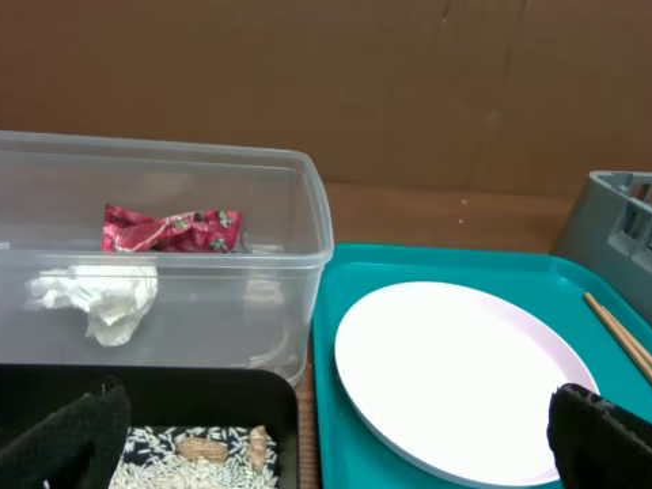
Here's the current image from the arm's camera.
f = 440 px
more remote of the spot at (x=401, y=469) and the spot at (x=491, y=170):
The spot at (x=491, y=170).
the spot at (x=401, y=469)–the spot at (x=86, y=25) distance:
54.9 centimeters.
range to the spot at (x=99, y=357):
27.4 centimeters.
estimated depth of the spot at (x=19, y=173):
38.5 centimeters.
est. distance the spot at (x=397, y=466) to the spot at (x=432, y=387):
6.6 centimeters.
the spot at (x=491, y=170) to the spot at (x=19, y=173) dist:
56.3 centimeters.
